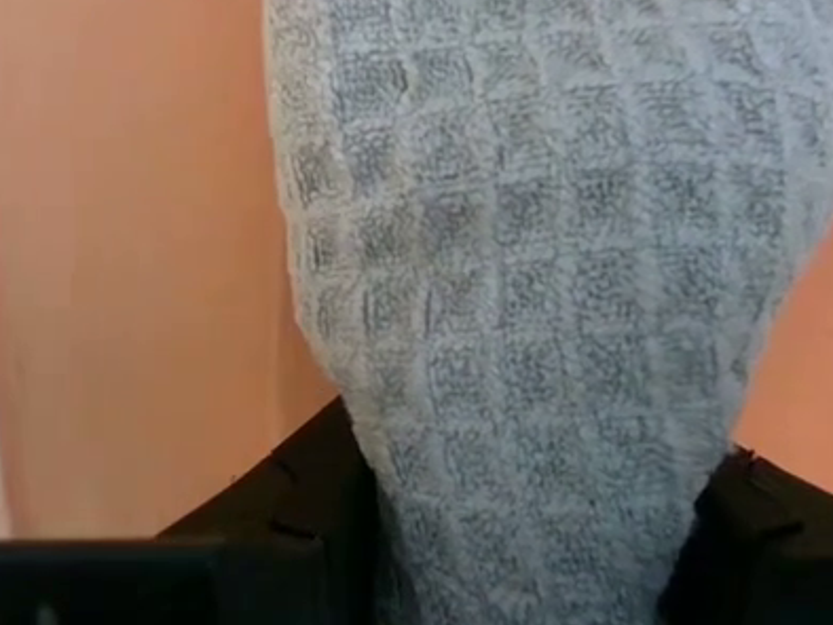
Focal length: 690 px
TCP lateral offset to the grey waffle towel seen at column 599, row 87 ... right by 1 cm
